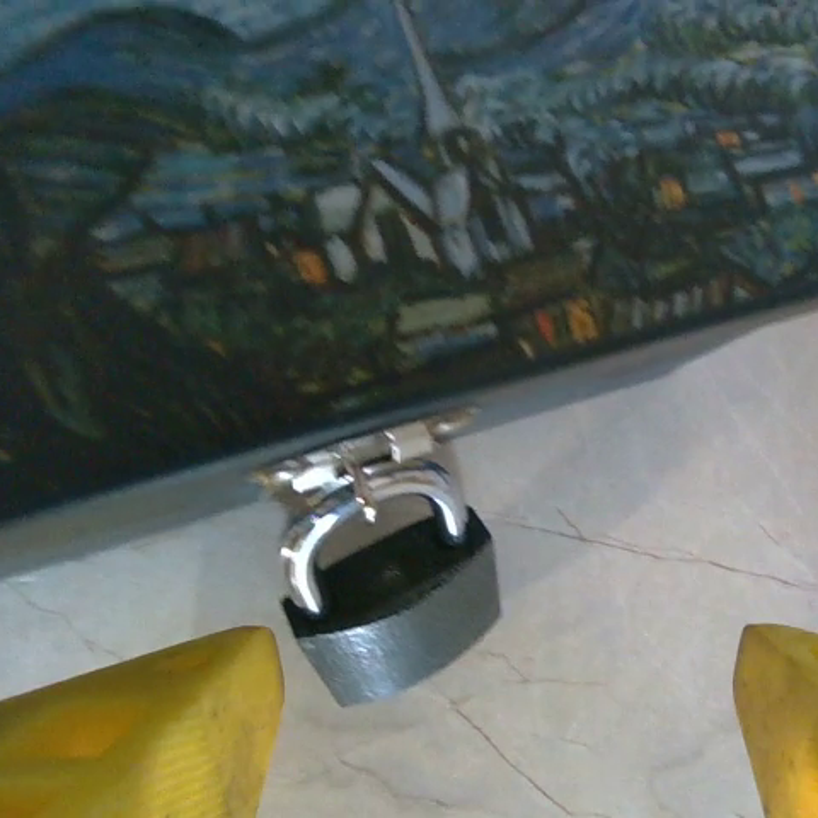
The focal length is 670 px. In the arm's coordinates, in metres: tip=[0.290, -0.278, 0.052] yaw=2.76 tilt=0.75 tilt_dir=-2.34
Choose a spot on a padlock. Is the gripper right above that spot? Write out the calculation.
Padlock: at (380, 617)
Spot straight below the gripper: (475, 652)
Offset right in the image ≈ -0.017 m
Offset up in the image ≈ 0.006 m
Image right, in the arm's axes = (cos(yaw), sin(yaw)) = (cos(2.76), sin(2.76)) = (-0.928, 0.372)
Image up, in the arm's axes = (-sin(yaw), cos(yaw)) = (-0.372, -0.928)
Move = offset right × image right + offset up × image up = -0.017 × (-0.928, 0.372) + 0.006 × (-0.372, -0.928) = (0.014, -0.012) m
New position = tip + move = (0.290, -0.278) + (0.014, -0.012) = (0.304, -0.290) m
Length of the move = √(0.014² + (-0.012)²) = 0.018 m
Lined up (within 0.02 m)? 0.018 < 0.02, so yes
